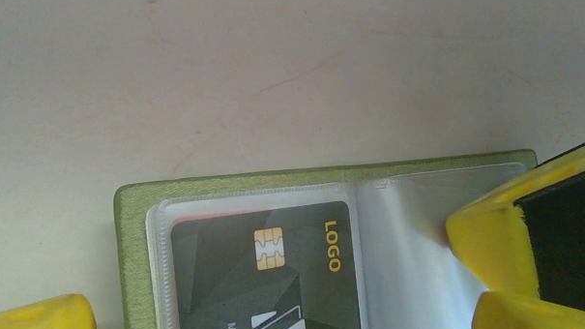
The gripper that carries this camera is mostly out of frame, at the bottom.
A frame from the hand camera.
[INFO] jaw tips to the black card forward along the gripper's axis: 1.4 cm
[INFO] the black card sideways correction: 0.4 cm to the left
